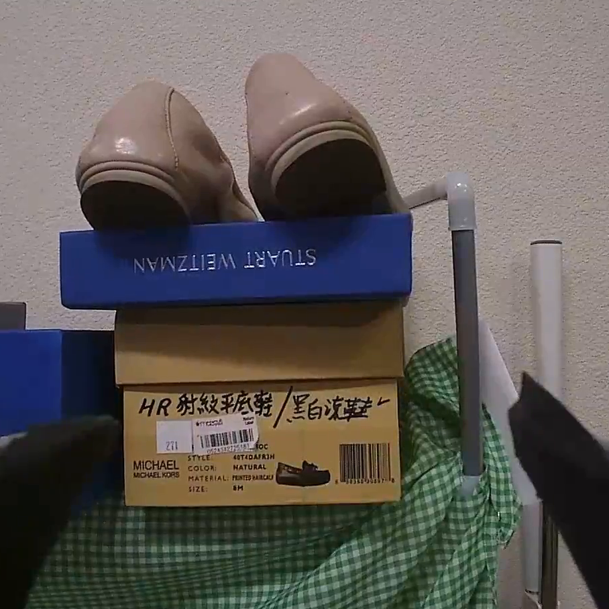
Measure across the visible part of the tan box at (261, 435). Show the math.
Physical size ~ 6.2 cm
Edge pixels: (260, 382), (263, 505)
Apparent size = sqrt((263 - 260)**2 + (505 - 382)**2) = 123 px
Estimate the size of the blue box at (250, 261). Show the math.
Physical size ~ 16.6 cm
Edge pixels: (60, 270), (411, 254)
Apparent size = sqrt((411 - 60)**2 + (270 - 254)**2) = 351 px
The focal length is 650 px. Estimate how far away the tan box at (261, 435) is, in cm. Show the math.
Distance from the camera = focal length * physical size / apparent size = 650 * 6.2 / 123 = 32.8 cm
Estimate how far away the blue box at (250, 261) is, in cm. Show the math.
Distance from the camera = focal length * physical size / apparent size = 650 * 16.6 / 351 = 30.7 cm
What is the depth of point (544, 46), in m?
0.672
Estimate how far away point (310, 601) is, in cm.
33.2
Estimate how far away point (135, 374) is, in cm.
32.3
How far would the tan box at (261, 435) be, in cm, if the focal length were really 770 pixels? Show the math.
Distance from the camera = focal length * physical size / apparent size = 770 * 6.2 / 123 = 38.8 cm
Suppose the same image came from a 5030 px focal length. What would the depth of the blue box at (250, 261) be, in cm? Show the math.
Distance from the camera = focal length * physical size / apparent size = 5030 * 16.6 / 351 = 237.9 cm
